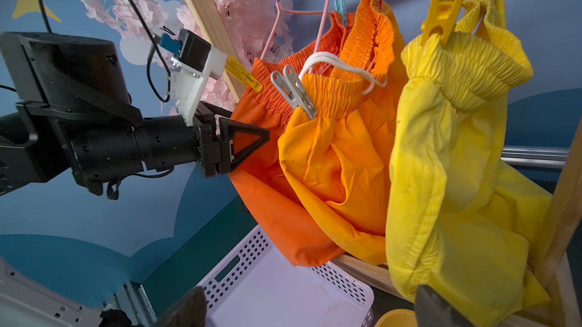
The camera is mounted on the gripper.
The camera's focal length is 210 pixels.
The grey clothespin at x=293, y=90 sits 0.180 m from the gripper's fingertips.
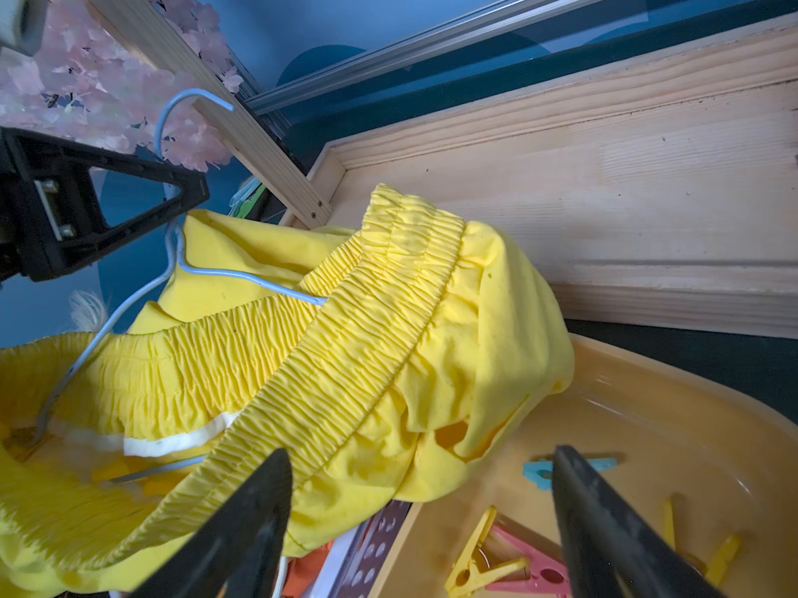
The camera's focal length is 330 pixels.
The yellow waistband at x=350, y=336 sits 0.075 m from the gripper's fingertips.
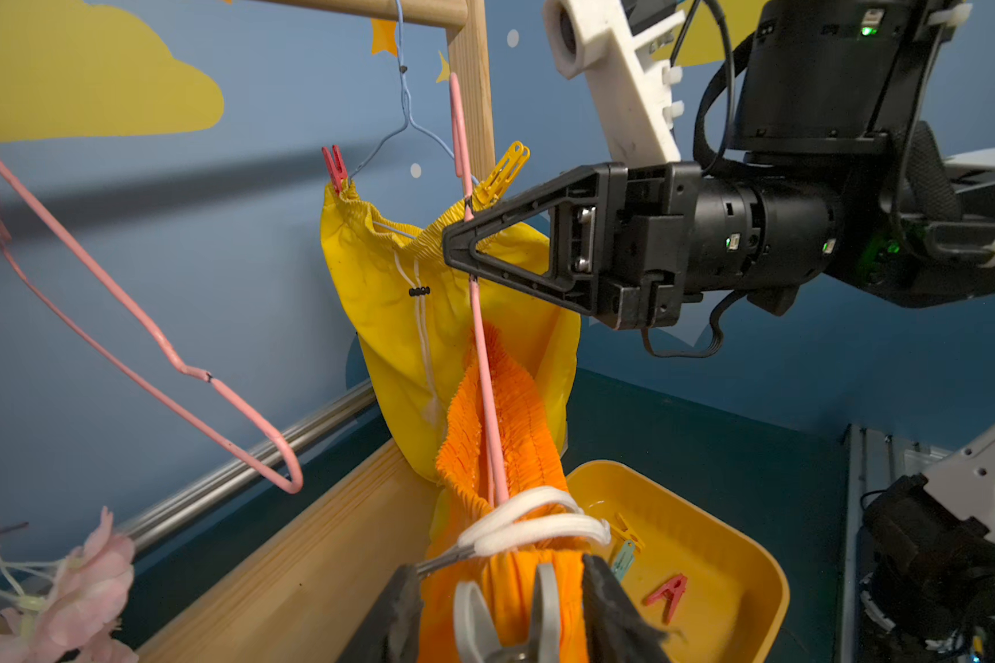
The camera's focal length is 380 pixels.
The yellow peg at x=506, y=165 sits 0.306 m from the gripper's fingertips.
